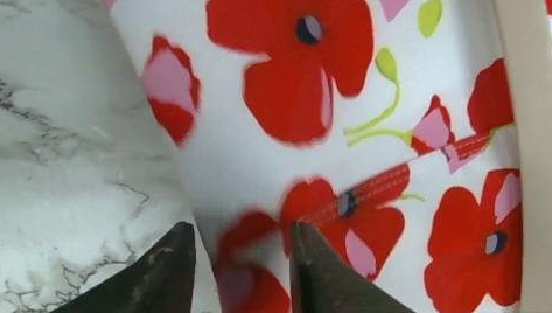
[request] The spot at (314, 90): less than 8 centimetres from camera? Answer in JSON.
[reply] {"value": false}
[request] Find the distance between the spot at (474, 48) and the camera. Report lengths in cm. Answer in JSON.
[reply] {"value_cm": 18.7}
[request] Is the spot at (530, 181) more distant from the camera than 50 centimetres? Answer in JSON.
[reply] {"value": false}
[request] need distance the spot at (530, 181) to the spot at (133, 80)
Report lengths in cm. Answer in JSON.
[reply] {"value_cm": 15.6}
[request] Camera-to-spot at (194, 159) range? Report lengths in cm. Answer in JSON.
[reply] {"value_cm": 17.1}
